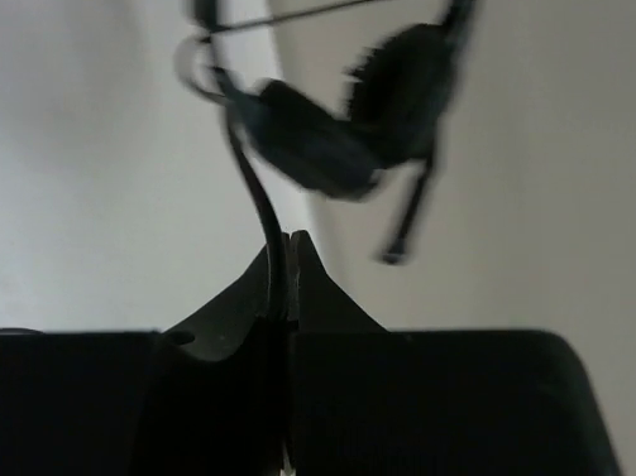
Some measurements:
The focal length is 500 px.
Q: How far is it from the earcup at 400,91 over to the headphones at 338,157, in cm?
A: 5.4 cm
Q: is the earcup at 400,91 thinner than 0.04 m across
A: No
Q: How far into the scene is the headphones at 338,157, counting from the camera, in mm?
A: 281 mm
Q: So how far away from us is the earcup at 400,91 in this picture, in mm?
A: 290 mm
